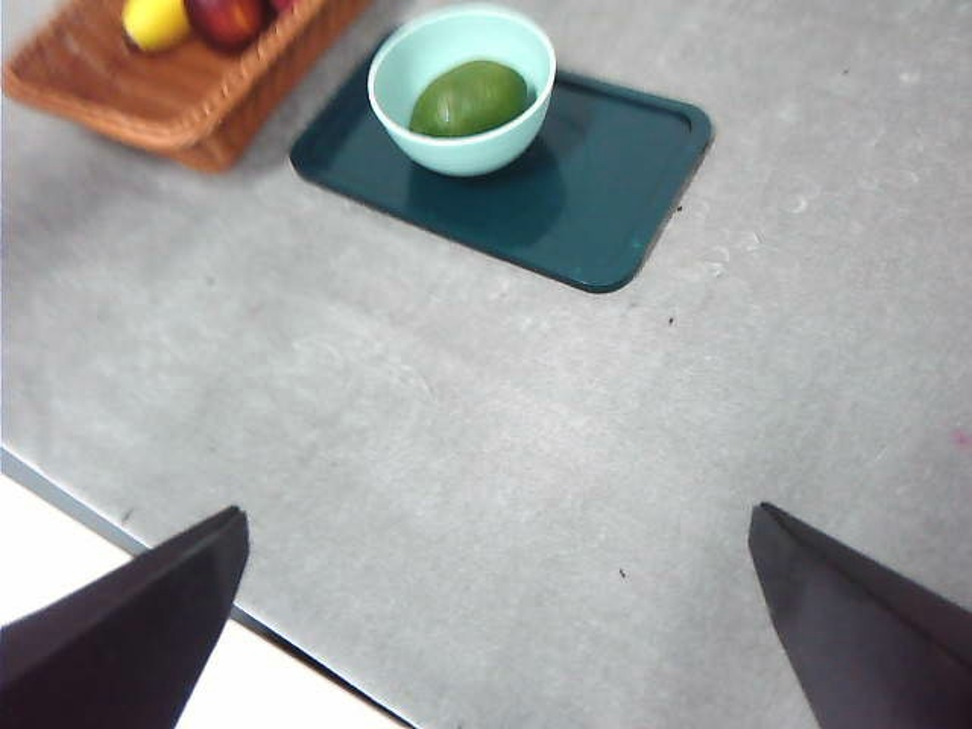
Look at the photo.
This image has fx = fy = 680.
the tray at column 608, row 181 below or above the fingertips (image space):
above
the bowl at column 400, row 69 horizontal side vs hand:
left
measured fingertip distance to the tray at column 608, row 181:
0.370 metres
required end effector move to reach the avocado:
0.020 metres left, then 0.071 metres up, then 0.359 metres forward
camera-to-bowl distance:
0.452 metres
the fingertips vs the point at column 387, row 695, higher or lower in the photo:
higher
